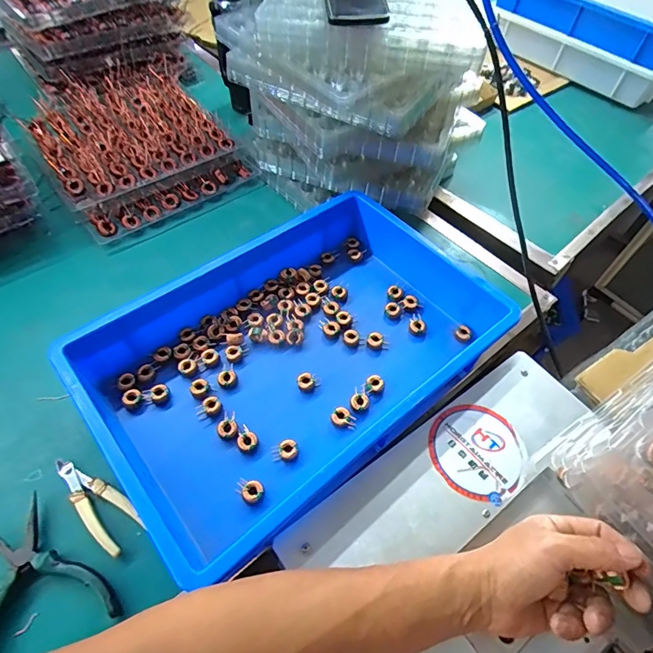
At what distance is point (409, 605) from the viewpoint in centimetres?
31.3

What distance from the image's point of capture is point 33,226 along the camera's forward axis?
0.60m

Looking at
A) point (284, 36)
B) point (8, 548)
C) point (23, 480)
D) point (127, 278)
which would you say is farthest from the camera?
point (127, 278)

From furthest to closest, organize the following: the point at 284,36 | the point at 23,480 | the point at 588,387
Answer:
the point at 284,36 > the point at 588,387 > the point at 23,480

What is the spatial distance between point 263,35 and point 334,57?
9.3 cm

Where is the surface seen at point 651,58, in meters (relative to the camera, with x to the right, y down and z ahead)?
(0.638, -0.526, 0.848)

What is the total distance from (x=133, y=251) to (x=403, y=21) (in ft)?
1.56

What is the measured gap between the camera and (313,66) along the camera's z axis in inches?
22.45

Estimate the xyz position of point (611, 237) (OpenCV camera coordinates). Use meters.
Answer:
(0.855, -0.266, 1.298)

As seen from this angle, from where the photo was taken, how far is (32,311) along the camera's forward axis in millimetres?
555

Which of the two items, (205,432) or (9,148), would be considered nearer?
(205,432)

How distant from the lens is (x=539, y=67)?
1009mm

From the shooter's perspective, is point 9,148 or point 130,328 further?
point 9,148

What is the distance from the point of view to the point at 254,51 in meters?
0.57

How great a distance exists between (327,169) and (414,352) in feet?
0.99

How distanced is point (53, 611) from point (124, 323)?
26.9cm

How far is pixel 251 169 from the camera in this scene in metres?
0.73

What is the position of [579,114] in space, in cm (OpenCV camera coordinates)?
(52.6, -44.1, 89.8)

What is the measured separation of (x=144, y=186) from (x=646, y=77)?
0.99 meters

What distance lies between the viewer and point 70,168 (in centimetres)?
65.8

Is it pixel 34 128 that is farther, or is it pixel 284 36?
pixel 34 128

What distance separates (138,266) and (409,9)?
511mm

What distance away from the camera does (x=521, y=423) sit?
0.46 m
